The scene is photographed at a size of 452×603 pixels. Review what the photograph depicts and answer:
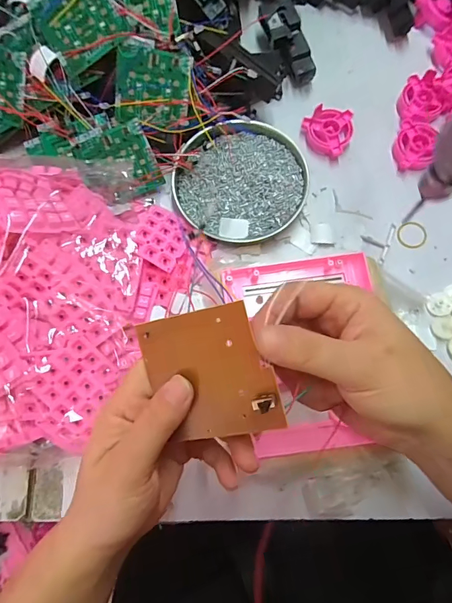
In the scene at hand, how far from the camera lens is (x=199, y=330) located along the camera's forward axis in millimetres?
213

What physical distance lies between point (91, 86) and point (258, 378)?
0.340m

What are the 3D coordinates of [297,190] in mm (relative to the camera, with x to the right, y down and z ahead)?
(73, -113, 391)

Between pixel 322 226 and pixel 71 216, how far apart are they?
0.808ft

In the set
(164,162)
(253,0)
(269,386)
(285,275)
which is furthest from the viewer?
(253,0)

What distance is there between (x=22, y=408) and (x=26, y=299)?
0.090m

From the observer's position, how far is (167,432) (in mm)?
209

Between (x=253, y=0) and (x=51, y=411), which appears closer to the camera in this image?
(x=51, y=411)

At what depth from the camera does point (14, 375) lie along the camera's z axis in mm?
310

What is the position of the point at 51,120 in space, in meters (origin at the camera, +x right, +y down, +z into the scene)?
(-0.176, -0.183, 0.388)

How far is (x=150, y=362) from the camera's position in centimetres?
22.5

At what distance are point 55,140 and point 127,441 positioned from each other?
1.098 ft

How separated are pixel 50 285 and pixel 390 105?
411 mm

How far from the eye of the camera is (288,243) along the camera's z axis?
0.399 meters

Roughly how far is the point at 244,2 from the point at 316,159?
23.2 cm

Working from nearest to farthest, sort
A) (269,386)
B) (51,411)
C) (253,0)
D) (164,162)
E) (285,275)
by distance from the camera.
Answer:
(269,386) < (51,411) < (285,275) < (164,162) < (253,0)

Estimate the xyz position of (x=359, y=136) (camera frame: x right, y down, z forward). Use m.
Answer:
(0.148, -0.184, 0.428)

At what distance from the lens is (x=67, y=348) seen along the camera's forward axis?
1.047ft

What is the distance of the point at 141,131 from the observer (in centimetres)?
38.5

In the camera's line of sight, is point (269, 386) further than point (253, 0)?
No

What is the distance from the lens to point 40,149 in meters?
0.411

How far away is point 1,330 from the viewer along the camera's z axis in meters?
0.309

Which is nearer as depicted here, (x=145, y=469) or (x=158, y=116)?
(x=145, y=469)
